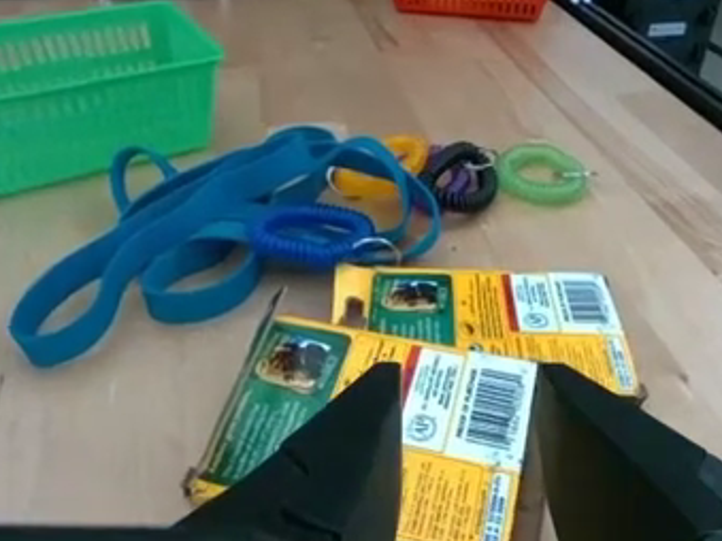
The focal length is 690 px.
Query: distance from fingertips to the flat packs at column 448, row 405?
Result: ~113 mm.
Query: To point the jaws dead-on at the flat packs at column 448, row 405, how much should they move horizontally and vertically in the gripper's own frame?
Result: Right 5 mm and down 60 mm.
